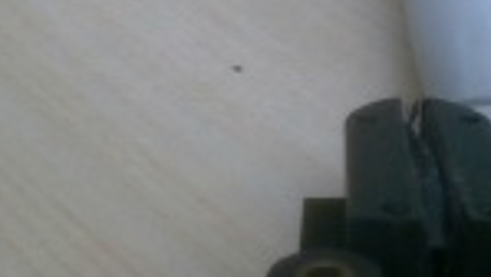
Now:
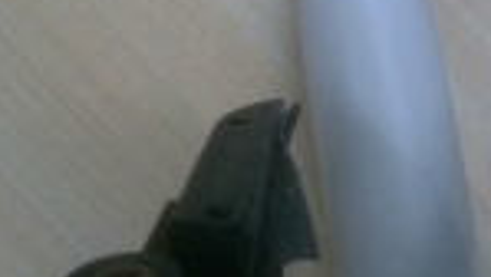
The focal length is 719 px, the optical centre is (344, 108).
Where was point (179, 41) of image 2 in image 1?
out of view
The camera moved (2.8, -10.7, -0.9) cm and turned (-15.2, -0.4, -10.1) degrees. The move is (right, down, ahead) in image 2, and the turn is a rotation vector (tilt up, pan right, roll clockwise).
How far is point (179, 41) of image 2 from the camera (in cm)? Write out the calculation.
Same point in image 1: out of view, so can't triangulate
Estimated depth ≈ 14.0 cm
